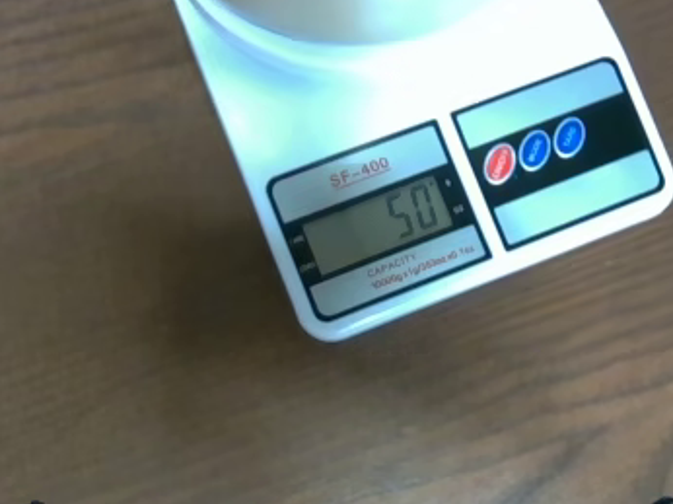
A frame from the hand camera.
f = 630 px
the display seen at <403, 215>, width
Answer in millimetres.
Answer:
20 mm.
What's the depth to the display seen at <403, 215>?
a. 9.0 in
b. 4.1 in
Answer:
a
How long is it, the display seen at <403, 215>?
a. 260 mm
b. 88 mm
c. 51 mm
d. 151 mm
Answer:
c
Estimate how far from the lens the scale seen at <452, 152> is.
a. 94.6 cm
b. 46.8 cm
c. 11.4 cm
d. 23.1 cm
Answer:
d
